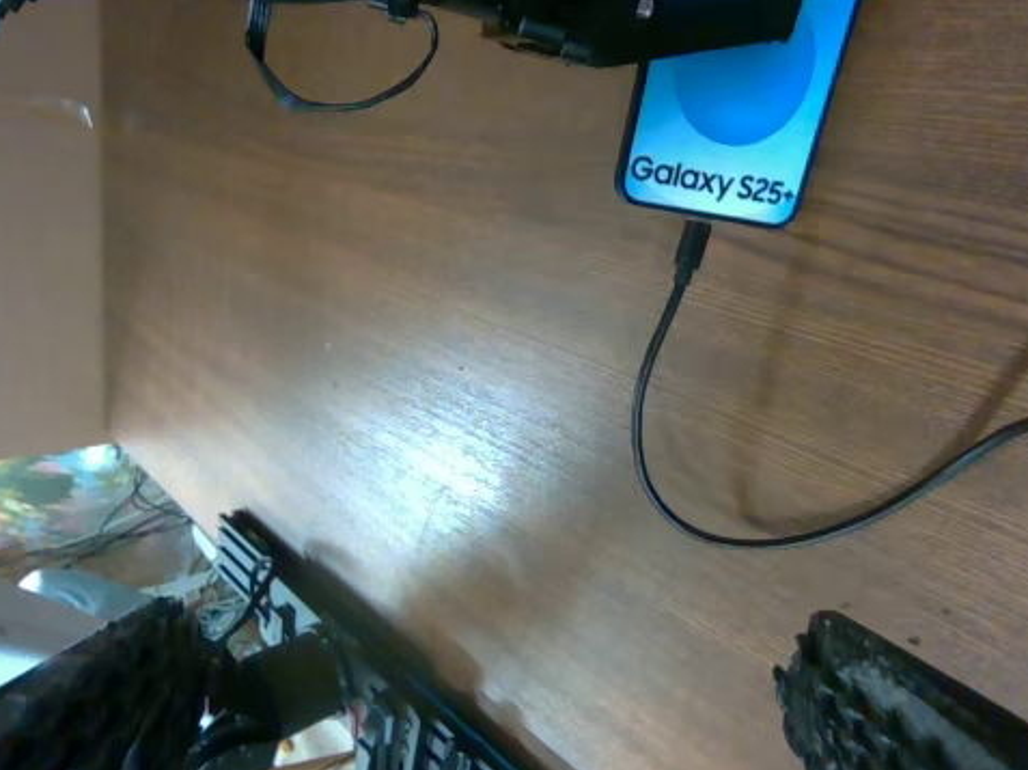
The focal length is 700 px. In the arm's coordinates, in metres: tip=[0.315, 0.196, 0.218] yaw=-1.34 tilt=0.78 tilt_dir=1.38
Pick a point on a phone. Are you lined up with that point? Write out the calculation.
Phone: at (731, 104)
Going straight down, the gripper lands at: (911, 418)
Error right in the image ≈ -0.069 m
Error up in the image ≈ 0.121 m
Image right, in the arm's axes = (cos(yaw), sin(yaw)) = (cos(-1.34), sin(-1.34)) = (0.229, -0.973)
Image up, in the arm's axes = (-sin(yaw), cos(yaw)) = (0.973, 0.229)
Move = error right · image right + error up · image up = -0.069 · (0.229, -0.973) + 0.121 · (0.973, 0.229) = (0.102, 0.095) m
New position = tip + move = (0.315, 0.196) + (0.102, 0.095) = (0.417, 0.291) m
Distance to move = √(0.102² + 0.095²) = 0.139 m
Lined up (within 0.02 m)? 0.139 ≥ 0.02, so no
